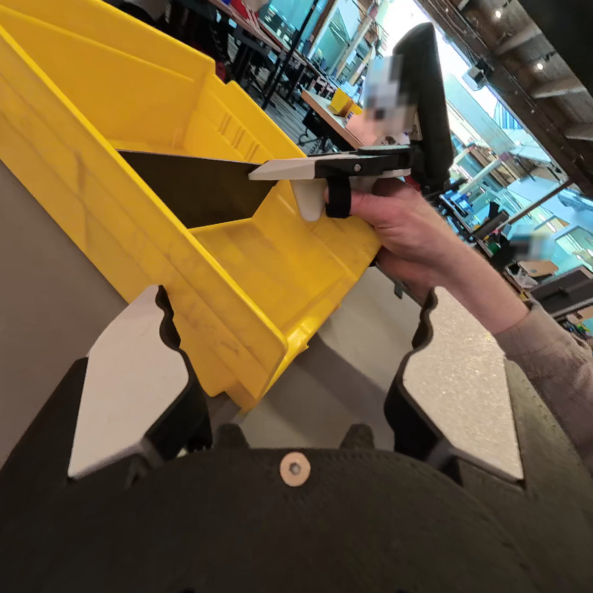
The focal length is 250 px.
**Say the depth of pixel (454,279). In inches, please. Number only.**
10.0

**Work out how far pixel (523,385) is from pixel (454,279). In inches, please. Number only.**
8.4

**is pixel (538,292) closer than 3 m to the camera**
Yes.

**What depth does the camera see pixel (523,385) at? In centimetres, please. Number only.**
7.0

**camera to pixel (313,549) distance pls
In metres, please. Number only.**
0.040

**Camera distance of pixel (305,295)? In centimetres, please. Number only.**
29.1

